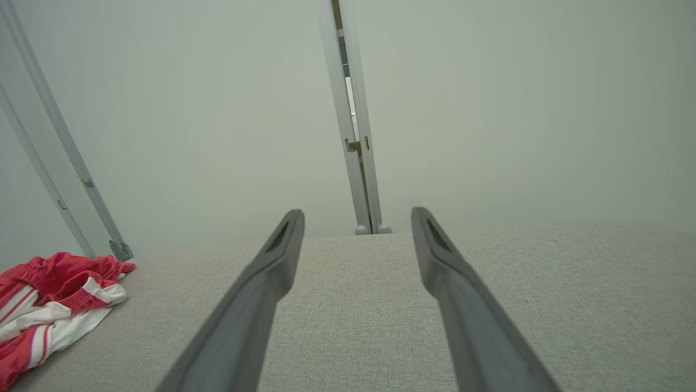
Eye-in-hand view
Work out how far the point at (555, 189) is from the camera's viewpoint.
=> 66.0 centimeters
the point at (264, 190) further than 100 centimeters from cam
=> No
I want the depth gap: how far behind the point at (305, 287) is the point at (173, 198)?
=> 54.7 centimeters
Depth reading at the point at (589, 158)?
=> 62.0 centimeters
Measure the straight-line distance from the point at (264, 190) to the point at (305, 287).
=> 52.2 centimeters
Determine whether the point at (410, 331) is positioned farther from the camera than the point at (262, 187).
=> No
